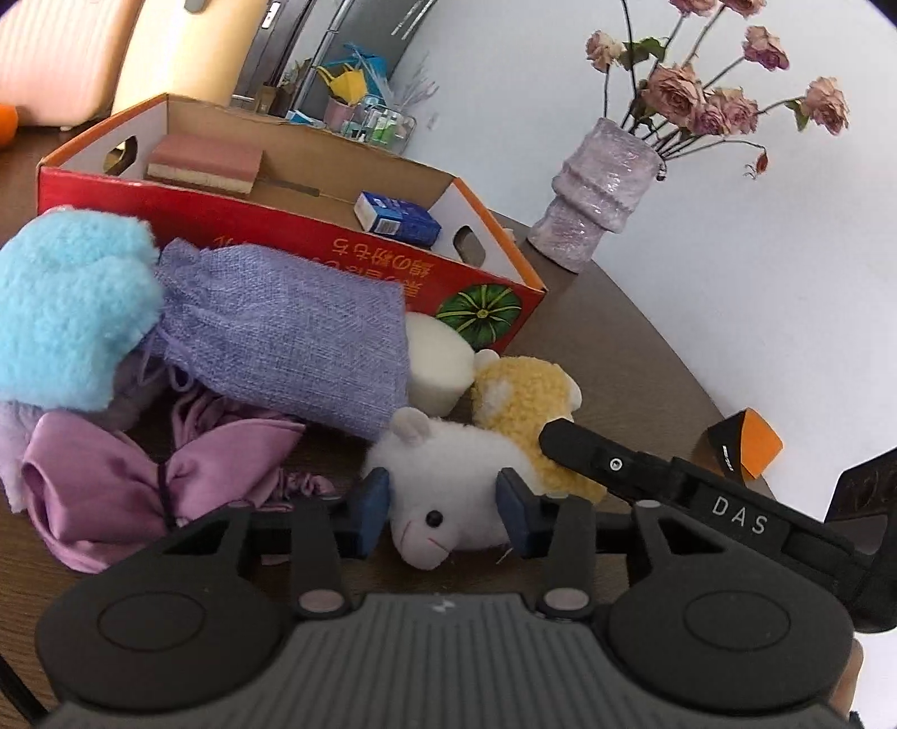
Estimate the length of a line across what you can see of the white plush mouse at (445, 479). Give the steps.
Physical size ≈ 6.1 cm
Edges: (407, 562), (471, 425)
Size in pixels = √((471 - 407)² + (562 - 425)²) = 151 px
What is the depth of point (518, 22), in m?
1.19
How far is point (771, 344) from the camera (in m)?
0.49
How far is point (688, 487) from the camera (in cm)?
13.0
